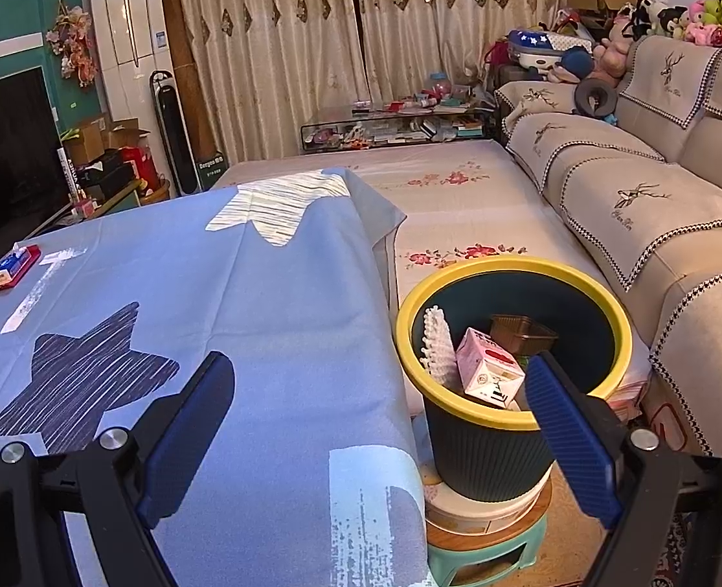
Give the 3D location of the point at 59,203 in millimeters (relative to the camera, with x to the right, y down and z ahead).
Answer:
(-1682, -443, 1704)

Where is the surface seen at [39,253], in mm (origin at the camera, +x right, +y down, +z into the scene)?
(-564, -50, 528)

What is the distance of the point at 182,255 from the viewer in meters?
0.460

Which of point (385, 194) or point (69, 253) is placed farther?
point (385, 194)

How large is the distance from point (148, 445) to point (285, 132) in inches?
118.09

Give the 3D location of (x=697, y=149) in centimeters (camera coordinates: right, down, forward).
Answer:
(129.1, -51.2, 104.0)

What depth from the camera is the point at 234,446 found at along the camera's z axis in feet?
0.802

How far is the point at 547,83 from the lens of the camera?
1770 mm

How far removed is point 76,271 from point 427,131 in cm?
230.4

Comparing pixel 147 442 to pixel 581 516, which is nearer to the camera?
pixel 147 442

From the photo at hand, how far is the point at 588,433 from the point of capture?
2.84 inches

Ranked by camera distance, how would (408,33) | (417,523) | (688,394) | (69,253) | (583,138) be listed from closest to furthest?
1. (417,523)
2. (69,253)
3. (688,394)
4. (583,138)
5. (408,33)

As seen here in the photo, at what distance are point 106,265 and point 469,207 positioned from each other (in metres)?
1.428

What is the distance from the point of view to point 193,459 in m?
0.079

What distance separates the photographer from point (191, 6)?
85.70 inches

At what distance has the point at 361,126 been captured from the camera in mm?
2519

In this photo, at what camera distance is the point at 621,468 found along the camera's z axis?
63 mm

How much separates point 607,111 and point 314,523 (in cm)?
220.4

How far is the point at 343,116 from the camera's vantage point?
262.0 centimetres

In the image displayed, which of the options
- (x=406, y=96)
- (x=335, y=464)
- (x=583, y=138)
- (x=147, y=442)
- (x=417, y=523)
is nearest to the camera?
(x=147, y=442)

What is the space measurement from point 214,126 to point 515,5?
2417 mm

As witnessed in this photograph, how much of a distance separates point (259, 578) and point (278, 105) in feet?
9.671

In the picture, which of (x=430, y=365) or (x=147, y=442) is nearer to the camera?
(x=147, y=442)
